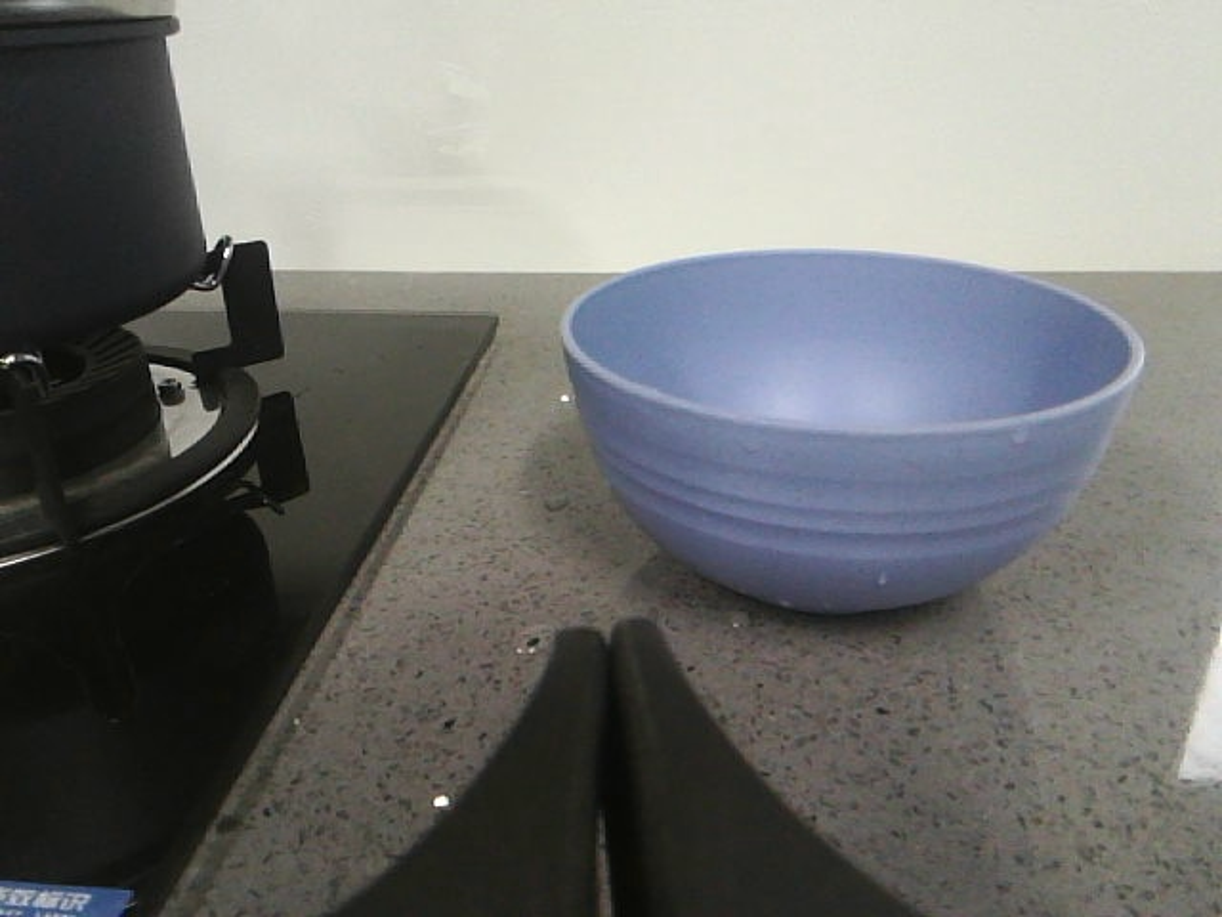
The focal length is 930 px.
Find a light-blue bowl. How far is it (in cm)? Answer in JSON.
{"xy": [846, 430], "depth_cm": 19.0}
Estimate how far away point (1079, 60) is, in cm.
54.6
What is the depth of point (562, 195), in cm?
57.4
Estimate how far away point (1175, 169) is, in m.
0.573
